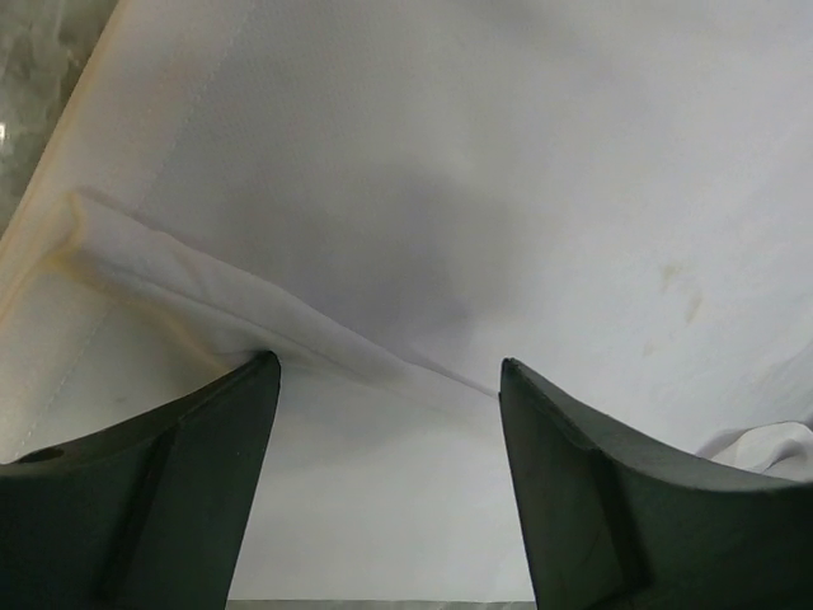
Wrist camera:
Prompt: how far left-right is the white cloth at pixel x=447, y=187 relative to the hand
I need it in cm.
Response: right by 1.8 cm

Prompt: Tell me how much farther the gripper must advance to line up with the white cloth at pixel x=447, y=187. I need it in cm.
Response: 3.8 cm

